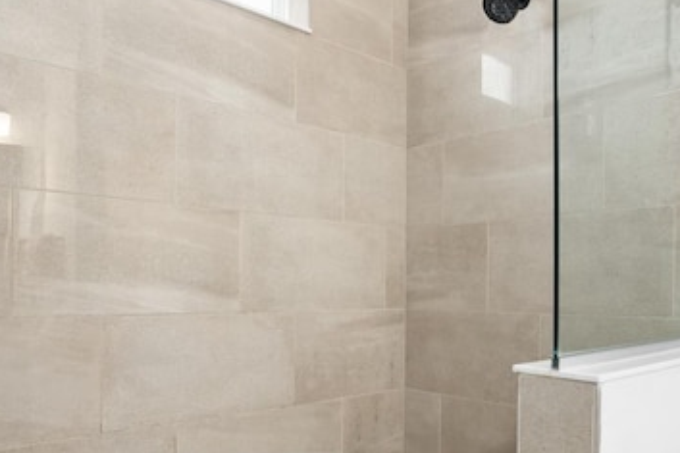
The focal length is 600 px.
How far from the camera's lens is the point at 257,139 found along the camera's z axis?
1791 mm

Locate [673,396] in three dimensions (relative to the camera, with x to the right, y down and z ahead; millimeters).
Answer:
(559, 283, 930)

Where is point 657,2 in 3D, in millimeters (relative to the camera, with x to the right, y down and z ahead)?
(621, -431, 1168)

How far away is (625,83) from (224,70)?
3.54 feet

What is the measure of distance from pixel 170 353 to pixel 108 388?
170 millimetres

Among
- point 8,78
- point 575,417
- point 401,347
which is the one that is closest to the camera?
point 575,417

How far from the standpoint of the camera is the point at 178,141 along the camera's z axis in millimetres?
1633

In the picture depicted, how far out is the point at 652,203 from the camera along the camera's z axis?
1119 mm

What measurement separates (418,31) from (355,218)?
73 centimetres

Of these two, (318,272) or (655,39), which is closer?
(655,39)

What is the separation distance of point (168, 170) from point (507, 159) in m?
1.02

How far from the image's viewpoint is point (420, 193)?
215 cm

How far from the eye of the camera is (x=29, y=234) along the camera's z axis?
1.39 meters

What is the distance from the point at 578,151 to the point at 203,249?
1.05 m

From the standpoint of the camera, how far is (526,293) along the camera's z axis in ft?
5.95

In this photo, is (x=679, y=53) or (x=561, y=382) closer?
(x=561, y=382)

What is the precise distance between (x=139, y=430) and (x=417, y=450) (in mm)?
999

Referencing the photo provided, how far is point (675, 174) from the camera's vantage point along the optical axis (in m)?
1.19

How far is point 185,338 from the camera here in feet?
5.22

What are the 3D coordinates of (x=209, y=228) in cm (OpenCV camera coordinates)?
(-35, 1, 167)

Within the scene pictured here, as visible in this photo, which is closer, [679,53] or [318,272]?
[679,53]

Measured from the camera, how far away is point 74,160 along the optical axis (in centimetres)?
146

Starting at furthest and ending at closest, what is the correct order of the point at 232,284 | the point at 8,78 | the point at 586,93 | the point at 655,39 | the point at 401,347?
the point at 401,347, the point at 232,284, the point at 8,78, the point at 655,39, the point at 586,93
